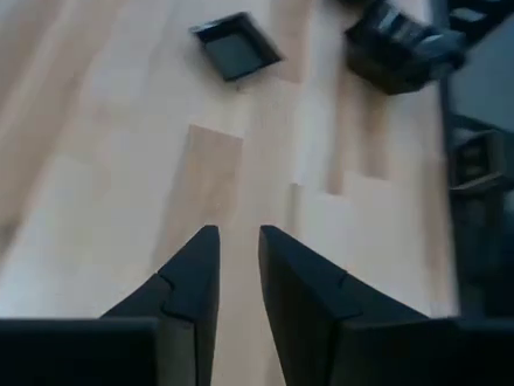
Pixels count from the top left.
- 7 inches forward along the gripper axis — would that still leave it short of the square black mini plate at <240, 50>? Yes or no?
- Yes
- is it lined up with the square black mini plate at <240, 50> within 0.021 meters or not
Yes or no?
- No
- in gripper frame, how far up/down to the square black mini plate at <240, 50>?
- Up 1.9 inches
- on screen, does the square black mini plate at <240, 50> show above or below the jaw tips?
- Above
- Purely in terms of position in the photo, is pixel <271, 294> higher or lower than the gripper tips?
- Lower
